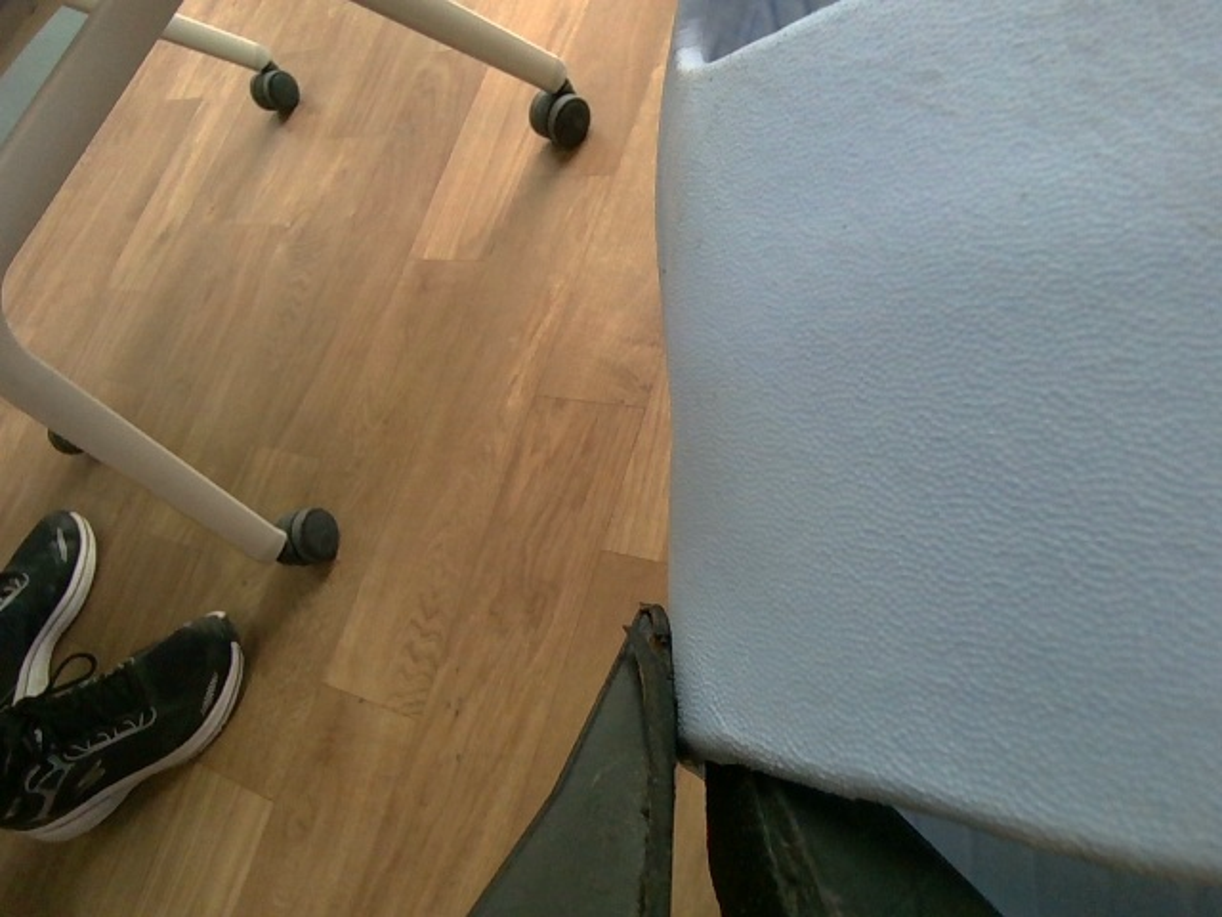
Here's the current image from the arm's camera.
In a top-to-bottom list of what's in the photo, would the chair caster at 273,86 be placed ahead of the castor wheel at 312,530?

Yes.

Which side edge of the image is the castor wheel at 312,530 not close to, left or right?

Right.

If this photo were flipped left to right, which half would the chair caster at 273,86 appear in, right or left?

Right.

